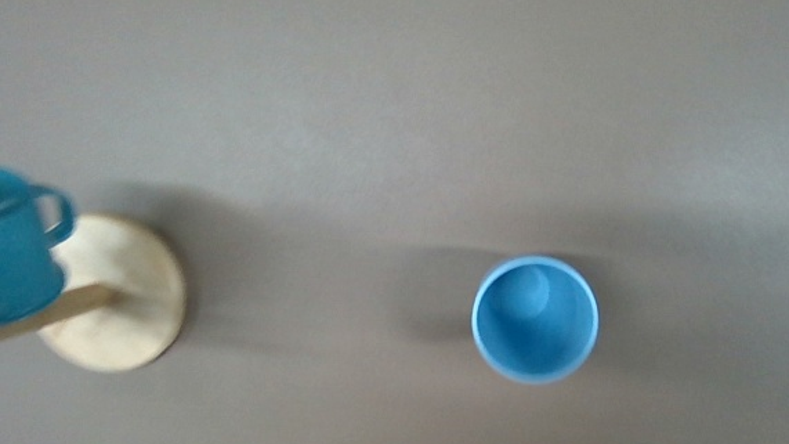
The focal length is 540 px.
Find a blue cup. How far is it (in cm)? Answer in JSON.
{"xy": [32, 278], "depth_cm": 31.2}
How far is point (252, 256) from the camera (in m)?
0.437
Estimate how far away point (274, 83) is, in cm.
41.1
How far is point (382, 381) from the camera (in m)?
0.454
